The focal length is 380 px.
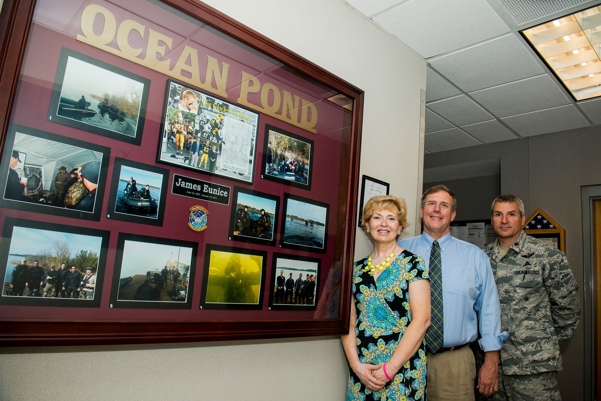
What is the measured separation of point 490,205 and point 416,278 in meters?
4.07

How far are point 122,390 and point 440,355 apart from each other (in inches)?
61.7

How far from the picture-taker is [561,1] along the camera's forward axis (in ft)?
7.04

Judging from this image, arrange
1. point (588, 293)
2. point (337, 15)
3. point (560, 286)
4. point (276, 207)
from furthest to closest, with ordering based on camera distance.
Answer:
1. point (588, 293)
2. point (560, 286)
3. point (337, 15)
4. point (276, 207)

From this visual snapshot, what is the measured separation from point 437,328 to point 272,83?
146cm

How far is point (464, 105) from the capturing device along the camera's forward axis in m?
3.48

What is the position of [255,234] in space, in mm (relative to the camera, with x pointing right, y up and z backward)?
(-179, -136, -1520)

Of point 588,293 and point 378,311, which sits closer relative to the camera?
point 378,311

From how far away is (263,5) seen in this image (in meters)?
1.72

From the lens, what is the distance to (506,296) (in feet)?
8.39

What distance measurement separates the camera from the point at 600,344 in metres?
3.48

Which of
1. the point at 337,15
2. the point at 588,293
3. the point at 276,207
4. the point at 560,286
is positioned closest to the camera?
the point at 276,207

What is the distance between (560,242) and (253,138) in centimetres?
355

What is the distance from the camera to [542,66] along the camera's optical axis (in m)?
2.79

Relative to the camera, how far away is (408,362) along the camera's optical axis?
1.70m

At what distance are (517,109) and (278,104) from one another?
9.24ft

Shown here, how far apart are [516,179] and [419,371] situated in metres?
3.22

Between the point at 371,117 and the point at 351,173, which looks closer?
the point at 351,173

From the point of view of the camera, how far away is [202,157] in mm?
1387

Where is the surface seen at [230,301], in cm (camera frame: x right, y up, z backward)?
(-26, -38, -143)

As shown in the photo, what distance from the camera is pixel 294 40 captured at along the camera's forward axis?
1837mm

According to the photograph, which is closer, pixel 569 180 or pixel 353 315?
pixel 353 315

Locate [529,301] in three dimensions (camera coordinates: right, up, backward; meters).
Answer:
(1.52, -0.67, -2.53)
